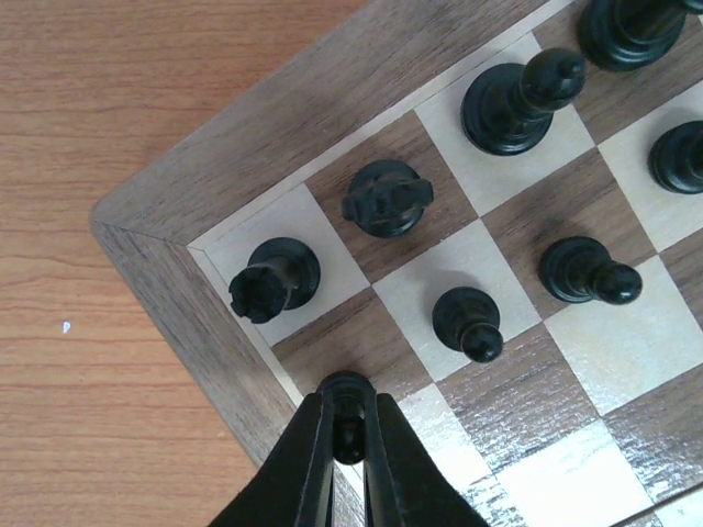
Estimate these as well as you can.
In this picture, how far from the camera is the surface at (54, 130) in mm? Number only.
130

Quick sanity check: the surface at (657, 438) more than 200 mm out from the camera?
no

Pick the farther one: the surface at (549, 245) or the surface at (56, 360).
surface at (56, 360)

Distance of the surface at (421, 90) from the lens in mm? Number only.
98

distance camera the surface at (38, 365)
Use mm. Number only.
143

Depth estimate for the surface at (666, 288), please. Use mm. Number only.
101

